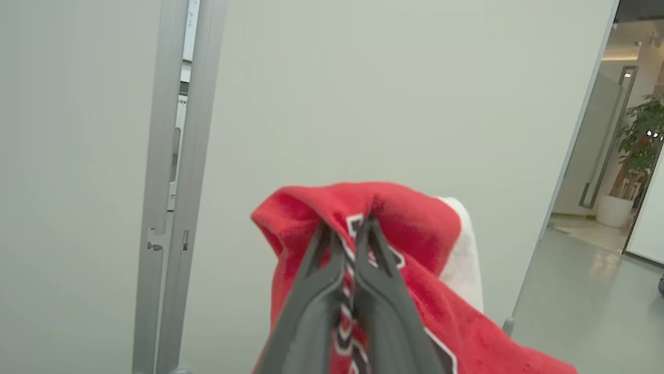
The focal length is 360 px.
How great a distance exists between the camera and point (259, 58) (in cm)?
54.7

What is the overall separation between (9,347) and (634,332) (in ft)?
8.351

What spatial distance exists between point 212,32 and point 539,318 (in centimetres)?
206.2

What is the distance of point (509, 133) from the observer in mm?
861

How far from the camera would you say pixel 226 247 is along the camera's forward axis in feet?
1.973

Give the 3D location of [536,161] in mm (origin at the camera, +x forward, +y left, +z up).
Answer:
(937, -537, 66)

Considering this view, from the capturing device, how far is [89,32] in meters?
0.440

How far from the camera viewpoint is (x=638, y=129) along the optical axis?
3504 mm

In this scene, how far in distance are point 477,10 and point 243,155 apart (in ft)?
1.770

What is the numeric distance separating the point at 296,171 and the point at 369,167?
15.0cm

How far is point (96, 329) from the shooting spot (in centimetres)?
53.6

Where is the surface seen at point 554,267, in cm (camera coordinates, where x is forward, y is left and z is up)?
(266.2, -168.6, -61.2)

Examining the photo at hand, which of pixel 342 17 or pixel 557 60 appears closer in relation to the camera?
pixel 342 17

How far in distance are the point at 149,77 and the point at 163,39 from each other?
5.3cm

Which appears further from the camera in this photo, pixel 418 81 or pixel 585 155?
pixel 585 155

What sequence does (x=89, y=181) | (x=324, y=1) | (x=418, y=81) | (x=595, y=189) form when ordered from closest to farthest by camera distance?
(x=89, y=181)
(x=324, y=1)
(x=418, y=81)
(x=595, y=189)

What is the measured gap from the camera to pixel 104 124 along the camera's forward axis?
47.5 cm

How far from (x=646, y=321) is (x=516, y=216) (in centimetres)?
180.8

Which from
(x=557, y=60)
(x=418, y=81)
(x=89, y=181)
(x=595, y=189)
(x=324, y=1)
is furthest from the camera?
(x=595, y=189)

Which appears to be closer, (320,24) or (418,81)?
(320,24)

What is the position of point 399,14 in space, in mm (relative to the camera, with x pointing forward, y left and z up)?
(637, -118, 300)

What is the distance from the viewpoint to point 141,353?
580 millimetres

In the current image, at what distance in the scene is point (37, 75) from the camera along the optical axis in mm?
427
